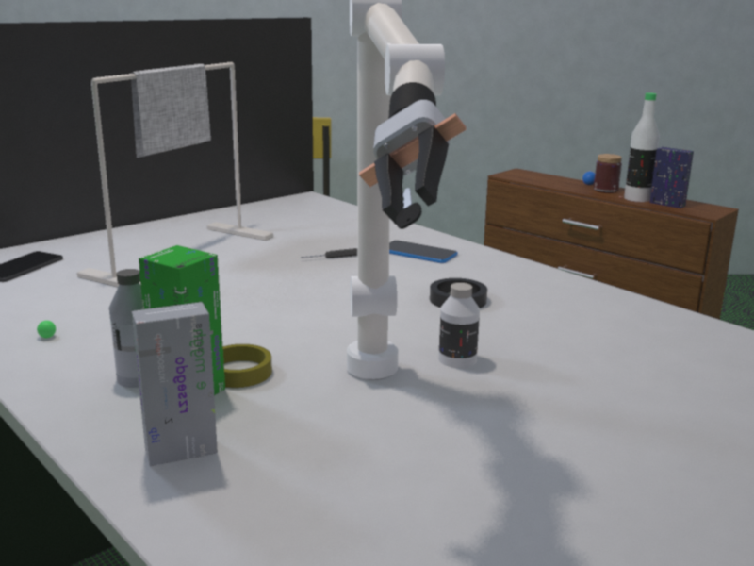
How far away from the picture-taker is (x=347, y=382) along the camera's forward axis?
3.704ft

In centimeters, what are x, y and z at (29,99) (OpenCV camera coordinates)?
(-69.7, -36.8, 162.9)

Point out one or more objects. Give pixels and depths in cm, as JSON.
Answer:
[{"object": "bottle", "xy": [459, 328], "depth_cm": 115.5}]

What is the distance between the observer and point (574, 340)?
50.21 inches

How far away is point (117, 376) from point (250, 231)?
697 mm

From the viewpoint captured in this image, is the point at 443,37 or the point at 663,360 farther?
the point at 443,37

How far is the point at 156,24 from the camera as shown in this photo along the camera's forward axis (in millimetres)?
1761

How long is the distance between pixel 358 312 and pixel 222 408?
221 millimetres

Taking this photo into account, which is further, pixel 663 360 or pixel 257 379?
pixel 663 360

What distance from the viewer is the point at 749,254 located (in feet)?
13.271

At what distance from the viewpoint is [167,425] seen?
918 mm

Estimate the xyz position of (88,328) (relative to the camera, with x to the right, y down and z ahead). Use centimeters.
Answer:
(-45.9, 7.3, 129.1)

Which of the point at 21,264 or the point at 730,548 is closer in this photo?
the point at 730,548

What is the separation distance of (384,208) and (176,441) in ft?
1.293

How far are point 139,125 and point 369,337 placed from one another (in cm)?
66.0

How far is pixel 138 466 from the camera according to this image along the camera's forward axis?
3.042 ft

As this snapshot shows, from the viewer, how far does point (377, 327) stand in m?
1.123

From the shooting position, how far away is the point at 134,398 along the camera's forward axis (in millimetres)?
1077
